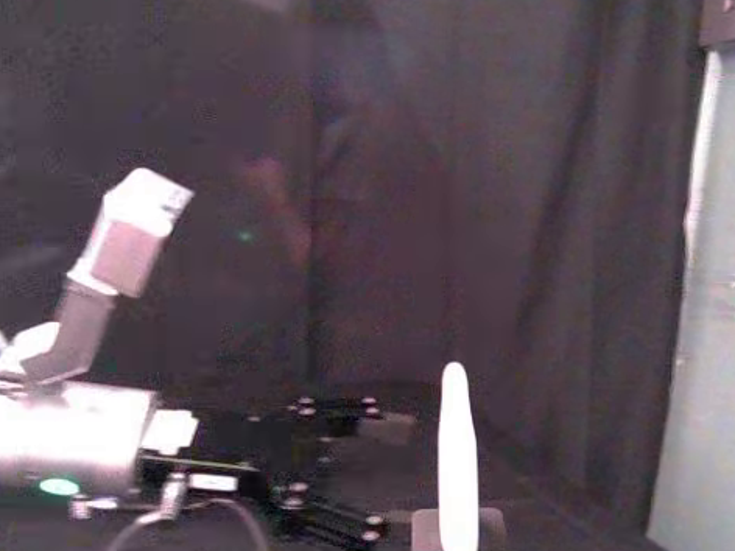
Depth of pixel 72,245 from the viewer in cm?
72

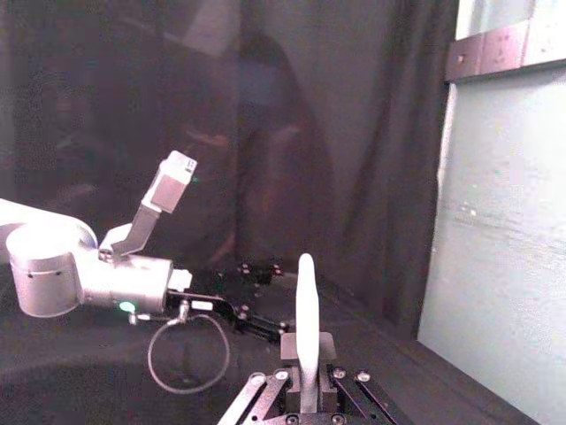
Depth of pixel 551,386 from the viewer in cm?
64

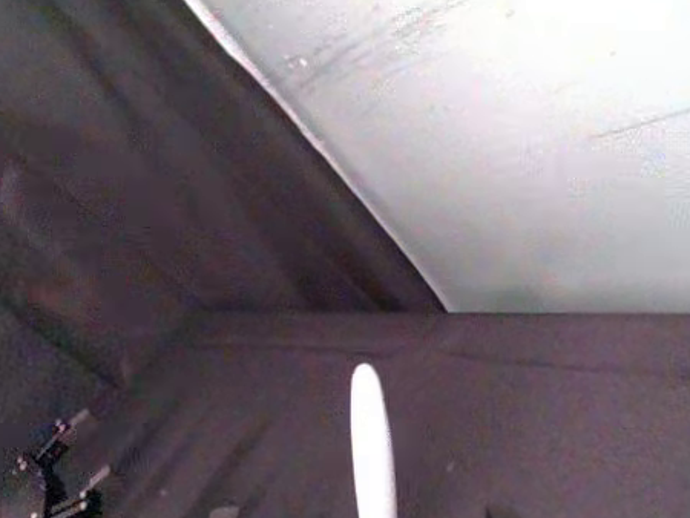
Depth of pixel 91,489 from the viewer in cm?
44

